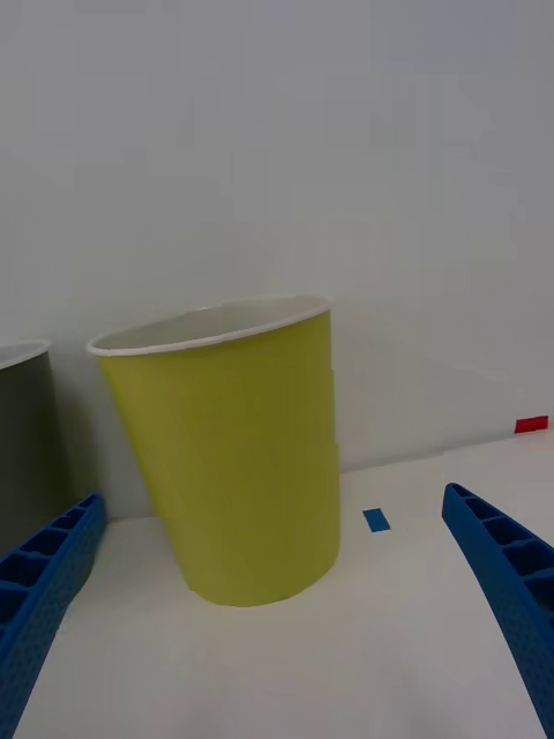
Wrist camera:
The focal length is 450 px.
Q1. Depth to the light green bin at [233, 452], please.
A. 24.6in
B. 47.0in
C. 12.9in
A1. C. 12.9in

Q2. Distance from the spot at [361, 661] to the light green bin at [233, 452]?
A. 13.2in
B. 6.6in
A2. B. 6.6in

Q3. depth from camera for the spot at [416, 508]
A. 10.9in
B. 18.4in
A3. B. 18.4in

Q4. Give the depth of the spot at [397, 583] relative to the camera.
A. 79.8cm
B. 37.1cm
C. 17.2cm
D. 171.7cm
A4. B. 37.1cm

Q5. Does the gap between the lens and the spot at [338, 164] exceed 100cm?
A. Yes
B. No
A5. B. No

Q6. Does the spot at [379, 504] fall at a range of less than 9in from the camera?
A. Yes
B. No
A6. B. No

